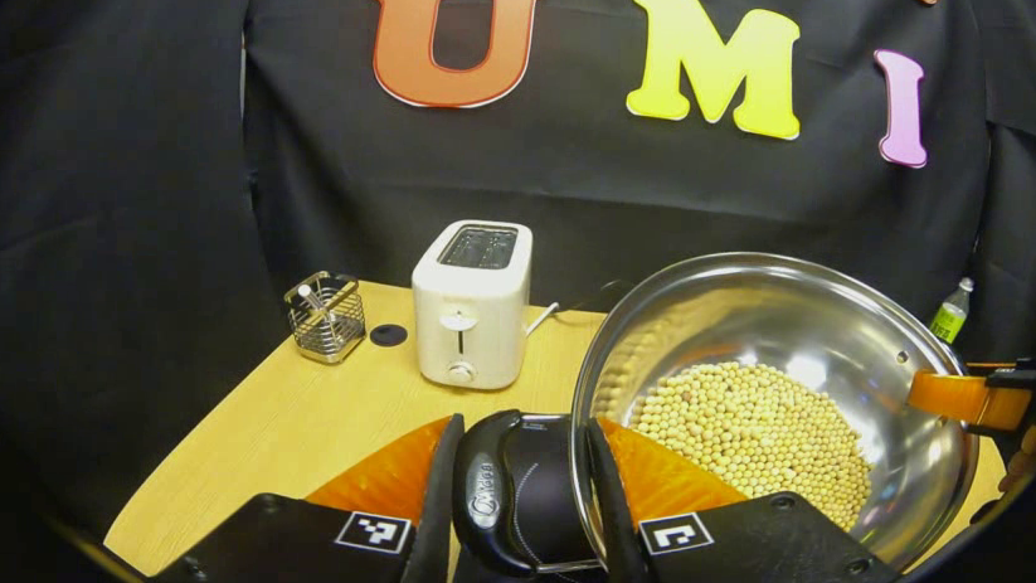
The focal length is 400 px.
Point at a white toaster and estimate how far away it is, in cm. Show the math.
Location: (470, 276)
Endpoints: (414, 300), (524, 307)
Apparent size = √((524 − 414)² + (307 − 300)²) = 110 px
Physical size ≈ 11.4 cm
Depth = focal length × physical size ÷ apparent size = 400 × 11.4 ÷ 110 = 41.5 cm
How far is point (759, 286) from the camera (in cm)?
22.6
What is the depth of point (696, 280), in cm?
21.7
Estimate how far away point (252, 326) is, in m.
0.65
